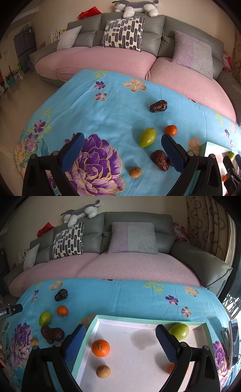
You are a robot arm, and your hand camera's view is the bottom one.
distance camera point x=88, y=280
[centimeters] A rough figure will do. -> 36
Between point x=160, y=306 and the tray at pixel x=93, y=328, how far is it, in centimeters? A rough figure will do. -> 19
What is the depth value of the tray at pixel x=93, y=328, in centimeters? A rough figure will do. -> 19
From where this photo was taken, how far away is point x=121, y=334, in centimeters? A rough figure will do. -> 20
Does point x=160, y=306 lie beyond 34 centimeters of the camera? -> No.
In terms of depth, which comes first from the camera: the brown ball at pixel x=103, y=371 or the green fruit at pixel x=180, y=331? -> brown ball
